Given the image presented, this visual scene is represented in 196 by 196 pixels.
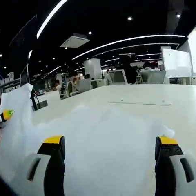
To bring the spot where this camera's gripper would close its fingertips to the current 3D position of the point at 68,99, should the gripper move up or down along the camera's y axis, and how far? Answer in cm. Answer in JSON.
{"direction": "up", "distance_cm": 4.3}

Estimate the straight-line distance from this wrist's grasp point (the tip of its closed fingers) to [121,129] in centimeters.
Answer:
8.2

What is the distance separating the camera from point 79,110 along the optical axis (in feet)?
1.282

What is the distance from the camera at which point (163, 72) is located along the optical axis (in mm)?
783

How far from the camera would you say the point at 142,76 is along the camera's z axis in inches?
79.00

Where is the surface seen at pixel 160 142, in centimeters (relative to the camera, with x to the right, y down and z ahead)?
(7.0, 5.2, 6.9)

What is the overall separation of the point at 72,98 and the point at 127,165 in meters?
0.657

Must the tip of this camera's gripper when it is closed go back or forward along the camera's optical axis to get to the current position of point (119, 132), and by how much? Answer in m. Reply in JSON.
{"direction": "forward", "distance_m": 0.063}

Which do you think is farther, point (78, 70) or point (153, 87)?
point (78, 70)

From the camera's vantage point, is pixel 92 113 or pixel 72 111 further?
pixel 72 111

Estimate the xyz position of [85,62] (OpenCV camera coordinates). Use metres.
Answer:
(-0.892, -2.320, 5.249)

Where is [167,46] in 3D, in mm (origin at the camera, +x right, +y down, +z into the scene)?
(4094, -3259, 3265)

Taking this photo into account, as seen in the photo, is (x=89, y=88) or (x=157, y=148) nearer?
(x=157, y=148)

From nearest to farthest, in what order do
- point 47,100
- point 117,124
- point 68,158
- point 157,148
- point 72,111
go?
point 157,148, point 68,158, point 117,124, point 72,111, point 47,100

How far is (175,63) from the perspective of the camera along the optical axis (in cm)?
110.9

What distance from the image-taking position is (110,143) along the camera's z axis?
0.159 m

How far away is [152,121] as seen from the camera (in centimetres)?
19.1

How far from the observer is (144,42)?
3653 millimetres

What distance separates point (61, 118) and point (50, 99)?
1814 mm

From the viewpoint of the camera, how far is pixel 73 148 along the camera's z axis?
0.158 m

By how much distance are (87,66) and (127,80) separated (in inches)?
158.49

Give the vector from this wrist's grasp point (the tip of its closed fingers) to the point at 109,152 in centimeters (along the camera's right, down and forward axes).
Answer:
(-1.1, 4.4, 1.1)

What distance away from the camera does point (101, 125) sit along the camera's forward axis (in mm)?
237

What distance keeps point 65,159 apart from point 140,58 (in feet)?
19.191

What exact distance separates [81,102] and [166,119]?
43.5cm

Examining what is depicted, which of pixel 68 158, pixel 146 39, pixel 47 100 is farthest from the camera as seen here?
pixel 146 39

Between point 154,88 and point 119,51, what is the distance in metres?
5.278
